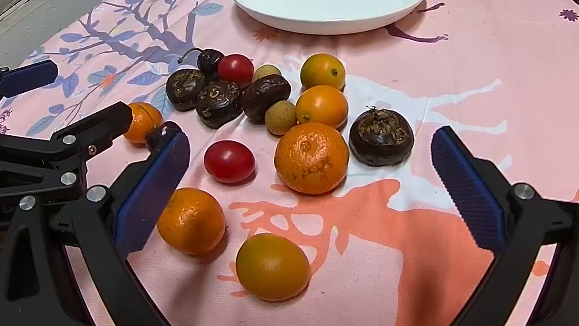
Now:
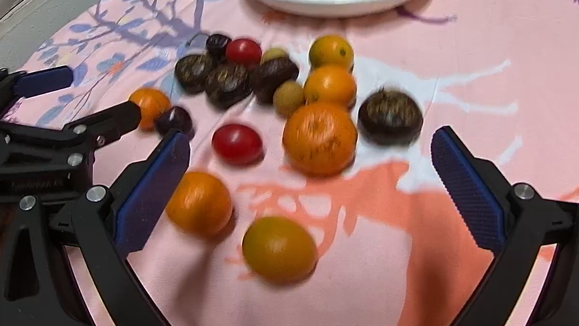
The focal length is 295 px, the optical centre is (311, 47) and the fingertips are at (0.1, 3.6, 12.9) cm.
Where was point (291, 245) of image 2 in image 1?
[284, 263]
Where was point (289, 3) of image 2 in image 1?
[281, 19]
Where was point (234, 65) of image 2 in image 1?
[226, 82]
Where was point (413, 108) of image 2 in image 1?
[404, 128]
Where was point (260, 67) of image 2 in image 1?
[252, 85]
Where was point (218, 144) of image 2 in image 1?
[210, 162]
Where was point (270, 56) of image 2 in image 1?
[262, 74]
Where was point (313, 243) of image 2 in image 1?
[305, 261]
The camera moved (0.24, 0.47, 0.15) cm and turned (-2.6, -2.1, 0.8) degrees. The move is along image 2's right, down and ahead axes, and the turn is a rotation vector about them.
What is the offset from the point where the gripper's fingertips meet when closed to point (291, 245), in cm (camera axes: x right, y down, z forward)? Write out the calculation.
Same point in image 1: (284, 263)
Lens distortion: too large to triangulate
Estimated depth ≈ 11.1 cm
Right of the camera ≈ -0.9 cm
Down from the camera ≈ 9.0 cm
From the fingertips = (right, down, depth) - fingertips = (-0.9, 9.0, 11.1) - (0.1, 3.6, 12.9) = (-1.0, 5.4, -1.8) cm
Between the fingers? no
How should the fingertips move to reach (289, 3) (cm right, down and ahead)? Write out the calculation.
Same point in image 1: (281, 19)
Lens distortion: small
Corrected for the turn = (281, 19) rotated by (2.6, 2.1, -0.8) degrees = (291, 6)
Shift in y = 6 - 3 = 3 px, too small to triangulate
Estimated depth ≈ 29.0 cm
Right of the camera = (x - centre x) * depth / focal length = (289 - 311) * 29.0 / 295 = -2.2 cm
Down from the camera = (y - centre y) * depth / focal length = (3 - 47) * 29.0 / 295 = -4.3 cm
From the fingertips = (right, down, depth) - fingertips = (-2.2, -4.3, 29.0) - (0.1, 3.6, 12.9) = (-2.3, -7.9, 16.1) cm
Between the fingers? no
